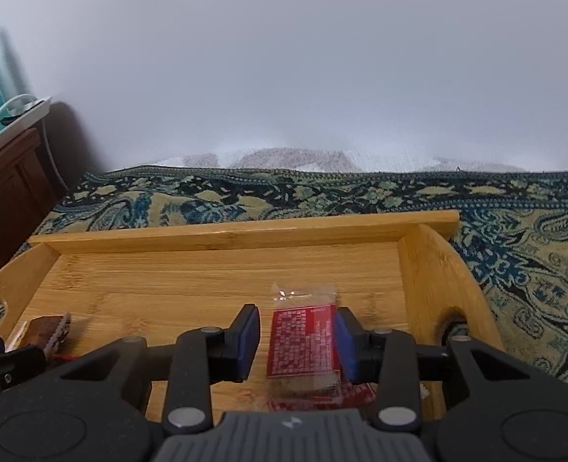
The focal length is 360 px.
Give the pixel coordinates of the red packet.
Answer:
(303, 344)

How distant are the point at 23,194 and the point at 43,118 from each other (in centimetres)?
13.5

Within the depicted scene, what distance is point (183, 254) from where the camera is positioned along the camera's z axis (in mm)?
262

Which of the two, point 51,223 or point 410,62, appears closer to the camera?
point 410,62

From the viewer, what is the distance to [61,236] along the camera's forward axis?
0.289 meters

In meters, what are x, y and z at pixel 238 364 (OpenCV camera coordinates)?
(-0.013, 0.036, 0.094)

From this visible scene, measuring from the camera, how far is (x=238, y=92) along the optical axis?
0.391 m

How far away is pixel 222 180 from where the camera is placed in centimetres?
36.1

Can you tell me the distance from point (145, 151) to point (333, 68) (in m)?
0.281

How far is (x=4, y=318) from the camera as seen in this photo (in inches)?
8.89

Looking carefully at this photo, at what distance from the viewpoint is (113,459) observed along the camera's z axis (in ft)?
0.142

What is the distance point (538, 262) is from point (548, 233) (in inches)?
1.71

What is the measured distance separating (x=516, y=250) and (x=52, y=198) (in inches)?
21.44

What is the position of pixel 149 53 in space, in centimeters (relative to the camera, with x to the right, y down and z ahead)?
(-16.4, -21.3, 37.9)

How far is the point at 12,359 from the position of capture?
132 mm

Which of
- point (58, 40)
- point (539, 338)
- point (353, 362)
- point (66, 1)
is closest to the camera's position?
point (353, 362)

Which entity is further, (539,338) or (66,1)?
(66,1)

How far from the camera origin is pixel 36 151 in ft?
1.510
